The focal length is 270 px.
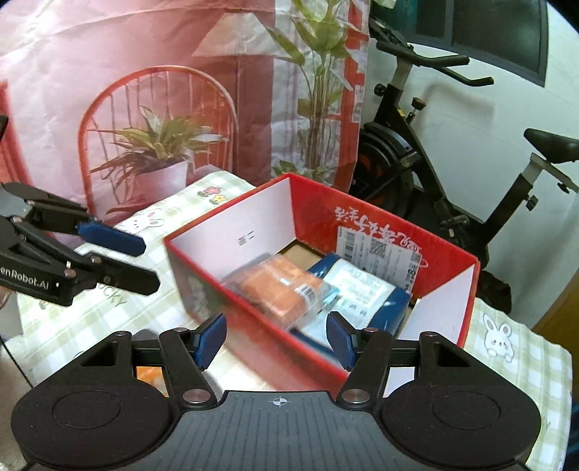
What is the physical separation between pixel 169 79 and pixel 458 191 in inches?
46.69

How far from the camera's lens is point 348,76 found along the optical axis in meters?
0.748

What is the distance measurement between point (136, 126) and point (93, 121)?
107mm

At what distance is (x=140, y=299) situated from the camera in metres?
0.374

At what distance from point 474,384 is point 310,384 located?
0.177 meters

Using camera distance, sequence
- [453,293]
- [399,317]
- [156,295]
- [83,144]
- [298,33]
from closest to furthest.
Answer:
[453,293] → [399,317] → [156,295] → [83,144] → [298,33]

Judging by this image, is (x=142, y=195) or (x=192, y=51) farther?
(x=142, y=195)

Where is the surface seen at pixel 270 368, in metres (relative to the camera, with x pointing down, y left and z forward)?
(0.110, 0.006, 0.245)

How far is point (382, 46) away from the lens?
0.602m

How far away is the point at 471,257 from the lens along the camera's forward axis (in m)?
0.271

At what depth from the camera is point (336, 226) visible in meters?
0.395

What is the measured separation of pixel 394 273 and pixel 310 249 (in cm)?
15.2

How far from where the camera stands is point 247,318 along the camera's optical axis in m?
0.221

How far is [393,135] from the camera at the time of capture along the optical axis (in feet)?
2.983

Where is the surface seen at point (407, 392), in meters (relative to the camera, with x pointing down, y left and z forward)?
(0.033, -0.031, 0.053)

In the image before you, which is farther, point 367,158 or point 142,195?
point 367,158

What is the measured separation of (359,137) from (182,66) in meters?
0.788

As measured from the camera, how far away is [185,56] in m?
0.467

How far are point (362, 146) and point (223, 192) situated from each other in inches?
27.90

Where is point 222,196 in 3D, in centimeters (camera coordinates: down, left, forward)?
(-13.1, 12.4, 60.4)

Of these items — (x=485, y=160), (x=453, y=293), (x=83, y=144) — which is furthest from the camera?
(x=485, y=160)

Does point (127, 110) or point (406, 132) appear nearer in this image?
point (127, 110)

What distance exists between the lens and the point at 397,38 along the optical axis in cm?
71.9
